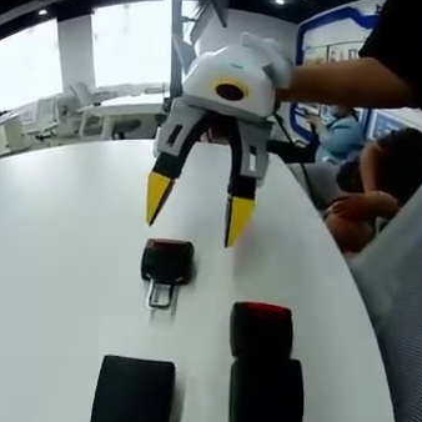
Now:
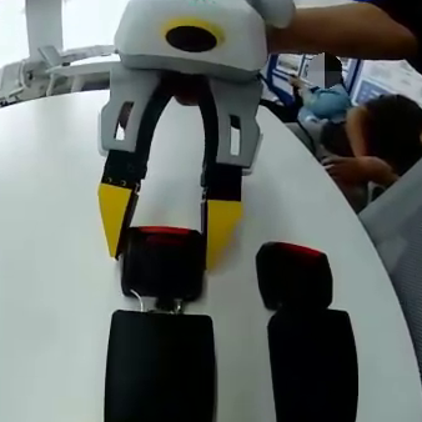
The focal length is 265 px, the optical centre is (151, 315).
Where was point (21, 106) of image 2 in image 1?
[59, 151]
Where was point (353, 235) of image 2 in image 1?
[342, 287]
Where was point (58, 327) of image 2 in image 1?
[71, 357]
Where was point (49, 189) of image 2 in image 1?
[75, 241]
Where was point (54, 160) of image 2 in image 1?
[82, 213]
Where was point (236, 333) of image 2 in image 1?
[207, 375]
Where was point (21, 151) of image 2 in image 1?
[55, 200]
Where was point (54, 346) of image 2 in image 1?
[66, 371]
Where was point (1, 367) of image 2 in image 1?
[25, 382]
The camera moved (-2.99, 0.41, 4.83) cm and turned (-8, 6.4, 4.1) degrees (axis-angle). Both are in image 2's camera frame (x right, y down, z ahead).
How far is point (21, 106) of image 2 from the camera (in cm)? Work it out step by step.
Match in image 1: (59, 151)
Lens distortion: too large to triangulate
Depth by eye ~ 43.0 cm
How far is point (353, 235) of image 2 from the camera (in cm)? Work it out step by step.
Match in image 1: (342, 287)
Lens distortion: too large to triangulate
Depth by eye ~ 21.7 cm
